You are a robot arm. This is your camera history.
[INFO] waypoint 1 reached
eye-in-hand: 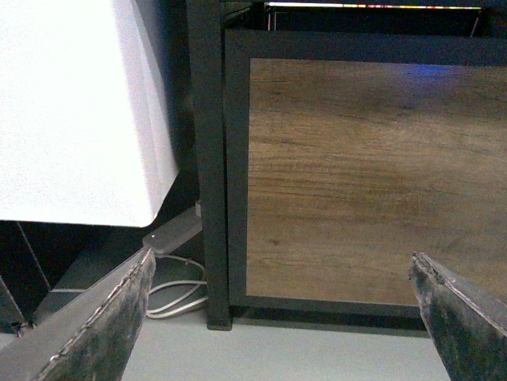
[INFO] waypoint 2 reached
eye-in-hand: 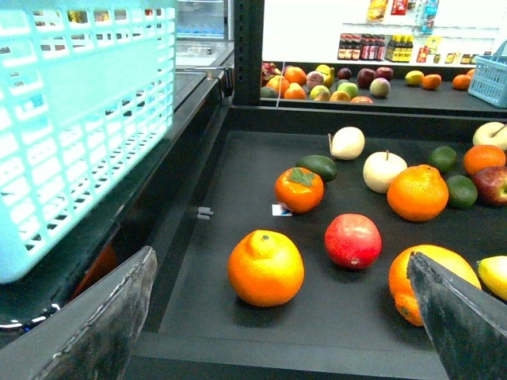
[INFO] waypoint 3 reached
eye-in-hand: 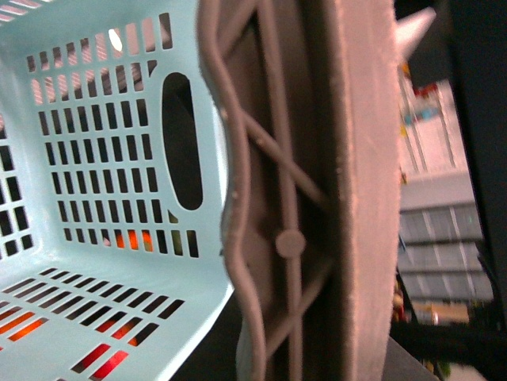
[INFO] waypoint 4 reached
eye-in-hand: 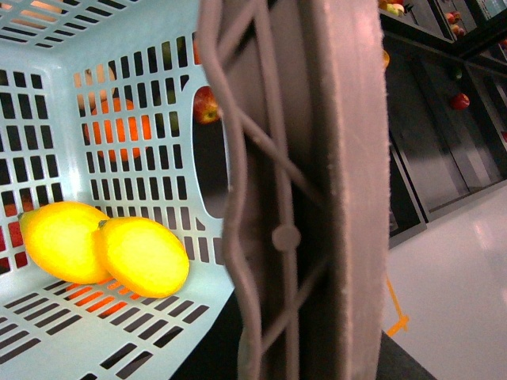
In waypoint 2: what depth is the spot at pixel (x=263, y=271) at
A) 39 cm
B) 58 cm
A)
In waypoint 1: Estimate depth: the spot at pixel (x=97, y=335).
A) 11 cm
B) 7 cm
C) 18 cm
B)
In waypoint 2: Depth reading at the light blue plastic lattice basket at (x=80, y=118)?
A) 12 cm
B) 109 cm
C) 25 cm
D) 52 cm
C)
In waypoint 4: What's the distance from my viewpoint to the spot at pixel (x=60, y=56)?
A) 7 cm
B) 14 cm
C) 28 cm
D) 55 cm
C)
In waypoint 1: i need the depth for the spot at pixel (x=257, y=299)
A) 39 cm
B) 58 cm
B)
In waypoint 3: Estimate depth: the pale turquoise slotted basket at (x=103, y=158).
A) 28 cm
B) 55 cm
A)
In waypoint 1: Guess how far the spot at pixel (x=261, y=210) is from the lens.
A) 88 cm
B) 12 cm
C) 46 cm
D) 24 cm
C)
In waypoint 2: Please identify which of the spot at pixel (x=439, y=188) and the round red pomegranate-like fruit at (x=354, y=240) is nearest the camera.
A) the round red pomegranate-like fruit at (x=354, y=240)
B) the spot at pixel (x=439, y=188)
A)
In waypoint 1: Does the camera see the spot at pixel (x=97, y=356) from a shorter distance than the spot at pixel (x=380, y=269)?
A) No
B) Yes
B)
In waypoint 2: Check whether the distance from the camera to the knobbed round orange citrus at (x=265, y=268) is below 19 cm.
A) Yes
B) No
B)
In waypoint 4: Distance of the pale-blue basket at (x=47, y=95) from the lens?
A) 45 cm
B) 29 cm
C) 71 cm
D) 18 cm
B)
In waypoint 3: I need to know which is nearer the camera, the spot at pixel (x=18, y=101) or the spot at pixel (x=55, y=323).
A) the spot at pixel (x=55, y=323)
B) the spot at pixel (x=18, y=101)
A)
